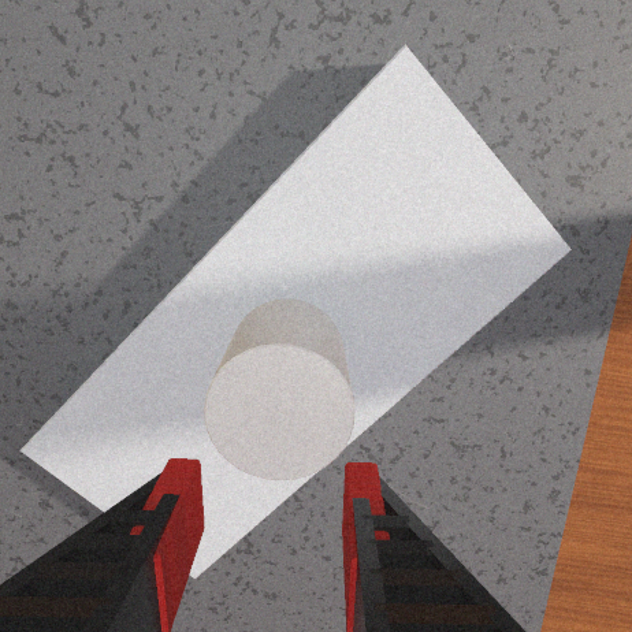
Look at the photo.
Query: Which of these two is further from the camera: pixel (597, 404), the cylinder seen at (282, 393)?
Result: pixel (597, 404)
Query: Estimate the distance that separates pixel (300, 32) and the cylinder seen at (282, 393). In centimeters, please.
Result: about 13.9 cm
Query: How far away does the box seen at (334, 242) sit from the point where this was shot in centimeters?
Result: about 18.7 cm
